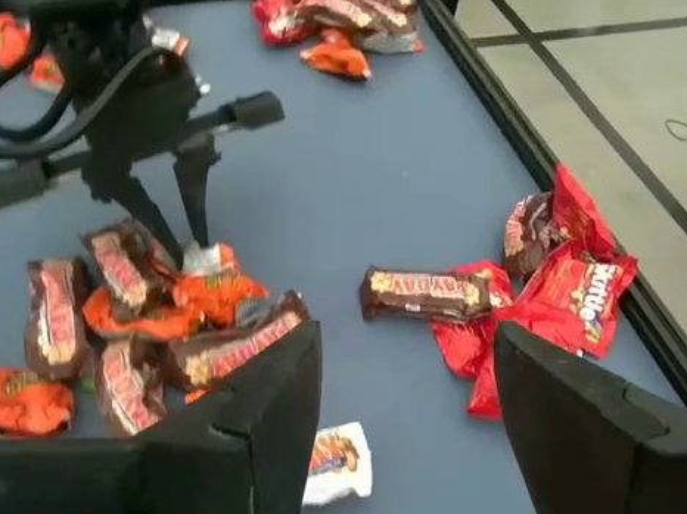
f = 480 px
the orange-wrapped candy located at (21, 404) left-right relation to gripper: Left
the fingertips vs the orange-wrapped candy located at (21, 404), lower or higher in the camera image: Higher
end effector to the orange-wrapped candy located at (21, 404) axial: 13 cm
